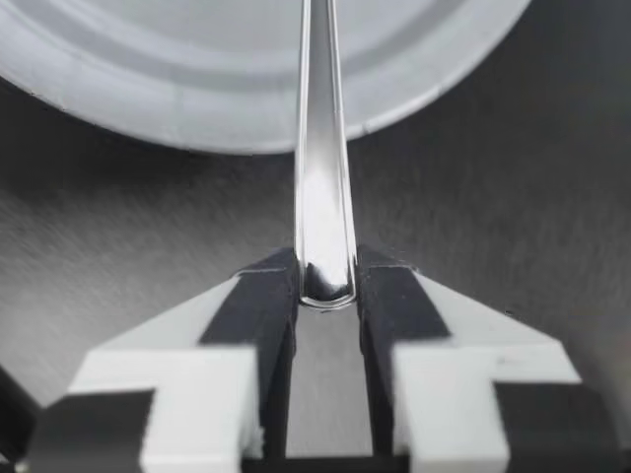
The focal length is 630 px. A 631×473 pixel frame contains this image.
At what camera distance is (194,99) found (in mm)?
213

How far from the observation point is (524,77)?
0.849ft

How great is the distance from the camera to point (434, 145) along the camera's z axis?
9.94 inches

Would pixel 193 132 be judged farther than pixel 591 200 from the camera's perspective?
No

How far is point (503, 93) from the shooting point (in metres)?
0.257

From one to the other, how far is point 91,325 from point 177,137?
75 millimetres

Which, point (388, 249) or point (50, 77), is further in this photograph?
point (388, 249)

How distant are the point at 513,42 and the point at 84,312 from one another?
19.5 centimetres

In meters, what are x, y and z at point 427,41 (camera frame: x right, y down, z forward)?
(0.035, -0.073, 0.240)

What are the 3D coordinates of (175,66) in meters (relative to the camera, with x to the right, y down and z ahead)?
(-0.054, -0.056, 0.211)

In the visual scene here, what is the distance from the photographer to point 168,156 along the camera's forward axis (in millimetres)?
221

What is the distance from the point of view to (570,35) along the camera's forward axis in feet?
0.859

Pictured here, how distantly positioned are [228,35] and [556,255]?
6.63 inches

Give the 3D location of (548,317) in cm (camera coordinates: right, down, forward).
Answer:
(9.7, 3.9, 28.6)

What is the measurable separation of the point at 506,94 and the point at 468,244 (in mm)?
64

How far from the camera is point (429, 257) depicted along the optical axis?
26.1cm

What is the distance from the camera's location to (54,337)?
22.0 centimetres

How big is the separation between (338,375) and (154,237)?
0.306 feet

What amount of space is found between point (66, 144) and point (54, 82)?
0.071 ft

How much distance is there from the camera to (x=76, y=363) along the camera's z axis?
0.225 metres
